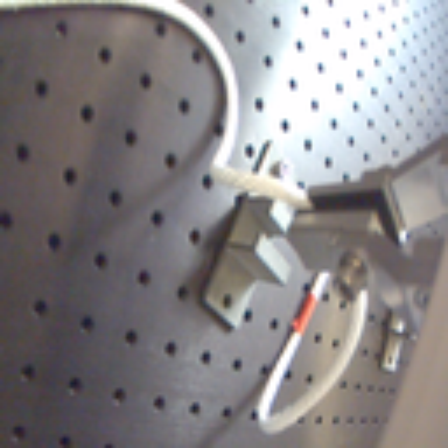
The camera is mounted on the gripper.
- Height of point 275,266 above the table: 2.8cm.
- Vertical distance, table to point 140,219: 0.0cm.
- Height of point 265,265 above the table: 2.7cm.
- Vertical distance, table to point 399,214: 11.9cm.
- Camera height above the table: 17.6cm.
